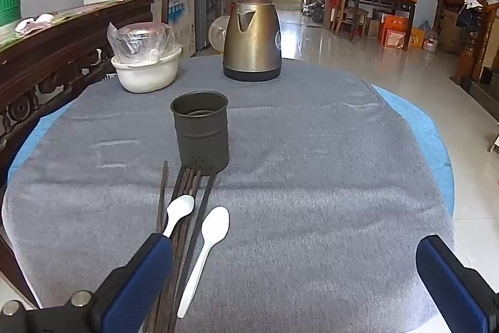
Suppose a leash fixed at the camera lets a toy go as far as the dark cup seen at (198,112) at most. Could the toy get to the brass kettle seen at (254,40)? No.
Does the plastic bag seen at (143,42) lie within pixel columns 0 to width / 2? Yes.
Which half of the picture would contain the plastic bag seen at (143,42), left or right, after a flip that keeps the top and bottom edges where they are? Right.
